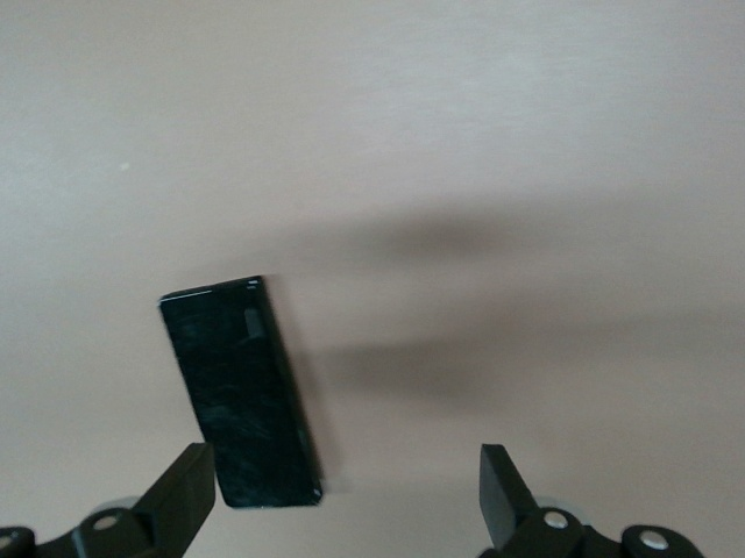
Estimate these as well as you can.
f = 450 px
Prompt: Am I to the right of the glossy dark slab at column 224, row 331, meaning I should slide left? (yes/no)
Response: yes

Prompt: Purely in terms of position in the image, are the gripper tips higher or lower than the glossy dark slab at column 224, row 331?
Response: lower

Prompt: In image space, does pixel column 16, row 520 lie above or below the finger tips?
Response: below

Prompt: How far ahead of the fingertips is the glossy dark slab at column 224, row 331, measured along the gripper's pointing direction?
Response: 11.4 centimetres

